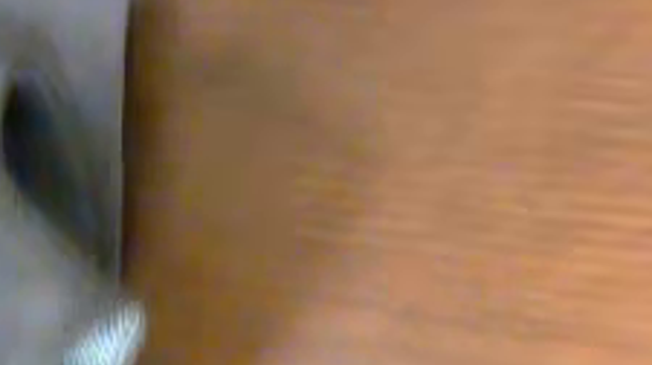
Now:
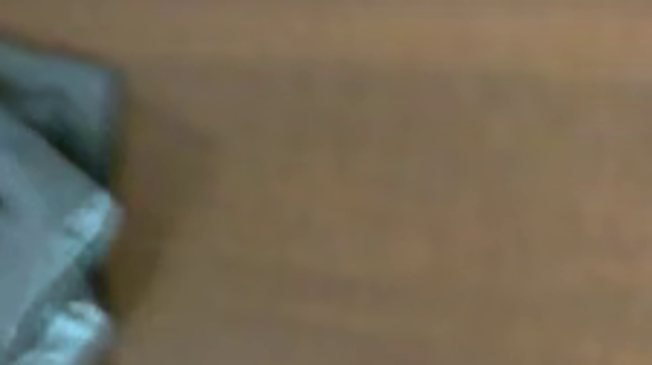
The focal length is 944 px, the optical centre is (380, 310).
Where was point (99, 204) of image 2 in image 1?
[114, 328]
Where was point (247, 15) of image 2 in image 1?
out of view
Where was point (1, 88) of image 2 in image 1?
out of view
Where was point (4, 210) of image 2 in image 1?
out of view
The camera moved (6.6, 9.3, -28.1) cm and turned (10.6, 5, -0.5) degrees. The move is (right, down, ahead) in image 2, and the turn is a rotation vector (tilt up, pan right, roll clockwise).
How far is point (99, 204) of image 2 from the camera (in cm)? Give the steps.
In image 1: (114, 328)
Lens distortion: small
With the camera's turn undone = (114, 328) rotated by (-10.6, -5, 0.5) degrees = (15, 506)
Disparity in y = 506 - 204 = 302 px
Pixels from centre = 506 - 310 = 196 px
Depth = (focal length · move down - pixels from centre · move ahead) / disparity = (944 · 9.3 - 196 · (-28.1)) / 302 = (8779.2 - (-5507.6)) / 302 = 14286.8 / 302 = 47.3 cm
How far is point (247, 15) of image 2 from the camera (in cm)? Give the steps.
In image 1: out of view, so can't triangulate
Depth by eye ≈ 50.3 cm
